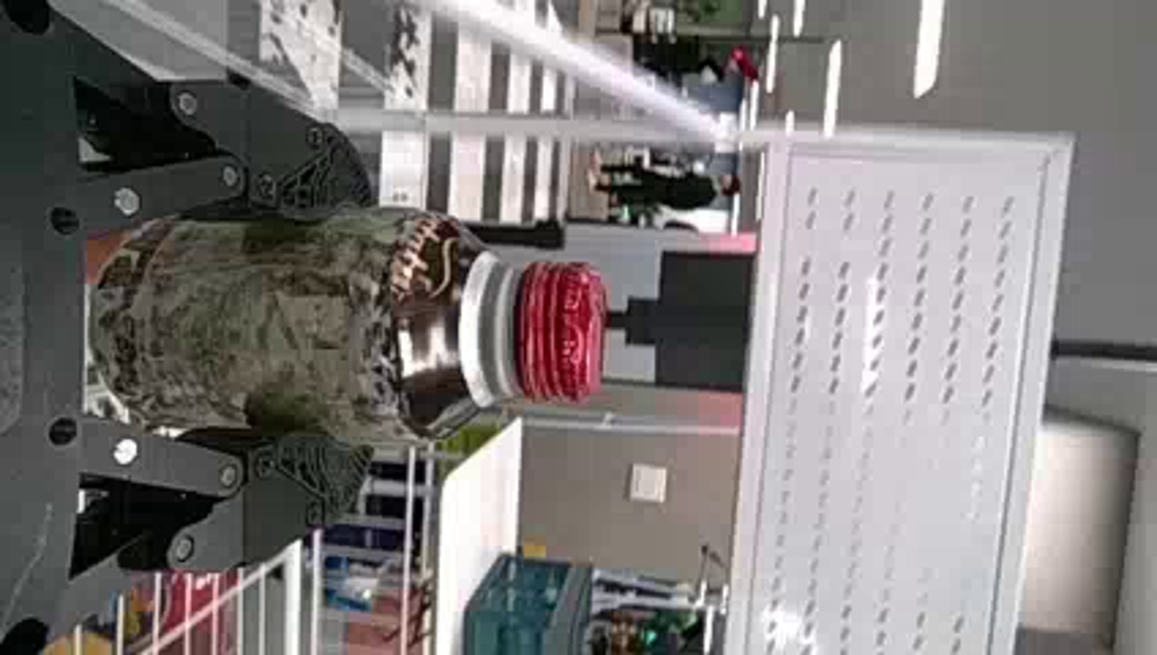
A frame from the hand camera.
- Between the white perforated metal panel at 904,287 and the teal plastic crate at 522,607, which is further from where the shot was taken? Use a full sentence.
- Out of the teal plastic crate at 522,607 and the white perforated metal panel at 904,287, the one further from the camera is the teal plastic crate.
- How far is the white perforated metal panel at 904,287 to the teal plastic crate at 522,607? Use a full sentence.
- The segment joining the white perforated metal panel at 904,287 and the teal plastic crate at 522,607 has a length of 121.5 centimetres.
